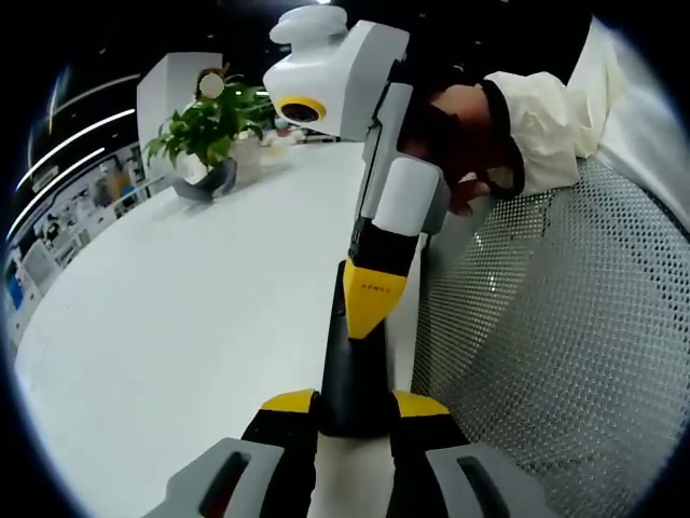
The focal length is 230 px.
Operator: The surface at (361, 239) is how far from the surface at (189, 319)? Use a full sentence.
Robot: In the real scene, the surface at (189, 319) and the surface at (361, 239) are separated by 18.5 cm, point to point.
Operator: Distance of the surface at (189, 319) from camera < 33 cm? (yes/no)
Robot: Yes.
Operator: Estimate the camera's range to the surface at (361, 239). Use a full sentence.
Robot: The camera sees the surface at (361, 239) at a depth of 8.7 cm.
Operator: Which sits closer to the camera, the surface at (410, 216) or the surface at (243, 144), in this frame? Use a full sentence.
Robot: Of the surface at (410, 216) and the surface at (243, 144), the camera is closer to the surface at (410, 216).
